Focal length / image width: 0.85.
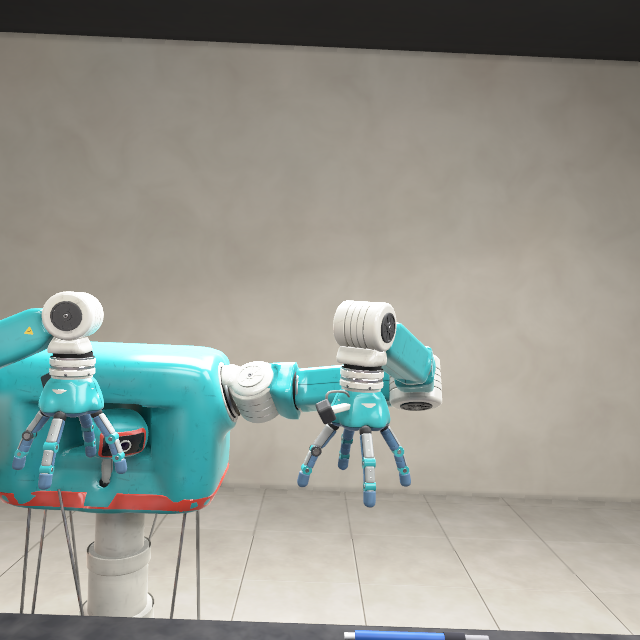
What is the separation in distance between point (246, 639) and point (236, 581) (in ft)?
6.332

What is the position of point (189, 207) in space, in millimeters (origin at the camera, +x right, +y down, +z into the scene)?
(-894, -771, 3752)

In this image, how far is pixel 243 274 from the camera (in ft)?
12.368

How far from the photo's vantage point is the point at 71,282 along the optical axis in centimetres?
376.0

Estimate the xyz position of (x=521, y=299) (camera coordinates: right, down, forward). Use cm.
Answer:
(139.6, -14.2, 379.4)

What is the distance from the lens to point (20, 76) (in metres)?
3.712

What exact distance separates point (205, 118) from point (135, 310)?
4.585 feet

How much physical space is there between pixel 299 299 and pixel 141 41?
204.9 centimetres

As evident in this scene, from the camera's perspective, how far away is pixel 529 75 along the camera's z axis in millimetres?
3745

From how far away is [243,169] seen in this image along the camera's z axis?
3747 mm

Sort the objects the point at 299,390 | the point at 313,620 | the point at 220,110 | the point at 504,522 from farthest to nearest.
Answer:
the point at 220,110 → the point at 504,522 → the point at 313,620 → the point at 299,390

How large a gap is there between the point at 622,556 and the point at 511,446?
0.986 meters

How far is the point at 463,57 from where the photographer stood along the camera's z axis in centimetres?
373.7

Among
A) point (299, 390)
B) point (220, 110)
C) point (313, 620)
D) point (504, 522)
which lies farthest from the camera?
point (220, 110)

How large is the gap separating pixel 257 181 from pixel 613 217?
8.093 feet

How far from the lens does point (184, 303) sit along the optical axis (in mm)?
3772

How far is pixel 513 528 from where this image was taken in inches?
129.99

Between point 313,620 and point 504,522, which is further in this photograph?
point 504,522

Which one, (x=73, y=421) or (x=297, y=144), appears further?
(x=297, y=144)

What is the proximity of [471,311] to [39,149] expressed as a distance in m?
3.159

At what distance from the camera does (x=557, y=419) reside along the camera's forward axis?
382.3 cm

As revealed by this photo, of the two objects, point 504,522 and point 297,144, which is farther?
point 297,144

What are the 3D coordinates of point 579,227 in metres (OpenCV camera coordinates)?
(1.792, -0.639, 3.781)
